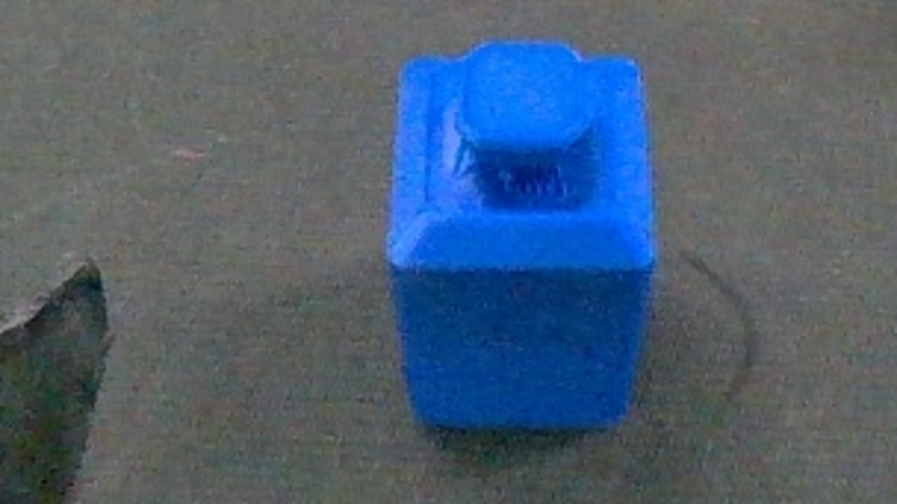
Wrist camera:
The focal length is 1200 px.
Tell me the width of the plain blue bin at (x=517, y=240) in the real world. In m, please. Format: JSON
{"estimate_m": 0.045}

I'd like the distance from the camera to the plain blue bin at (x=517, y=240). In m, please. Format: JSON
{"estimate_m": 0.200}

